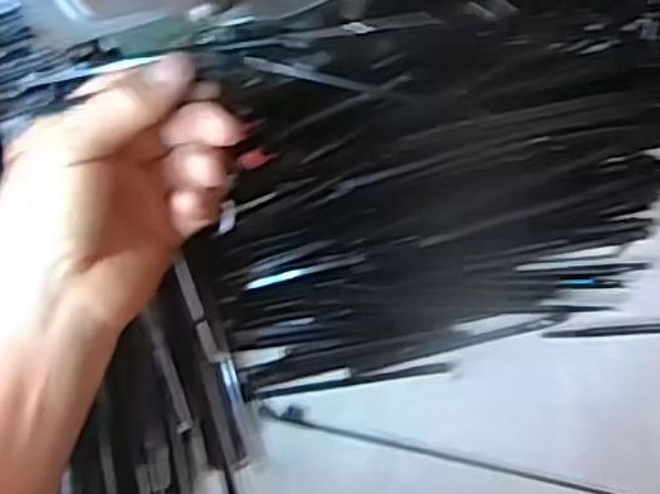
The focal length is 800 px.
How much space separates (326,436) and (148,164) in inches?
5.47

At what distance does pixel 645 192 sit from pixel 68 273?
0.814 feet

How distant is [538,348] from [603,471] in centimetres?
5.8

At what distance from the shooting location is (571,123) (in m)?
0.368

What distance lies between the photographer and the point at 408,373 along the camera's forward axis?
13.97 inches

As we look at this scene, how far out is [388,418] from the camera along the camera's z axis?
0.350 meters

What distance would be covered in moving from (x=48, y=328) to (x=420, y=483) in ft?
0.556

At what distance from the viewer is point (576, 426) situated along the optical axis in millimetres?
344

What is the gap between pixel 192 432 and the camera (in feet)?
1.145

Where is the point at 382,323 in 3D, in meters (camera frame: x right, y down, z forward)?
(0.023, 0.034, 0.358)

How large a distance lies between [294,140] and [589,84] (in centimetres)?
13.9

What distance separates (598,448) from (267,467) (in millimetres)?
143

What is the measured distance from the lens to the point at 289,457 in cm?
35.0

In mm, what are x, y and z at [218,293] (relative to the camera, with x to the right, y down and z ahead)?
(-49, 21, 355)

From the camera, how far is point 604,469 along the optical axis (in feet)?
1.114

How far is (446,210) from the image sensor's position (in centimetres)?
35.9

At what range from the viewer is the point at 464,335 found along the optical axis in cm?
35.8

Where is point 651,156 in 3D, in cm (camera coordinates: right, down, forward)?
(14.5, -4.1, 36.1)
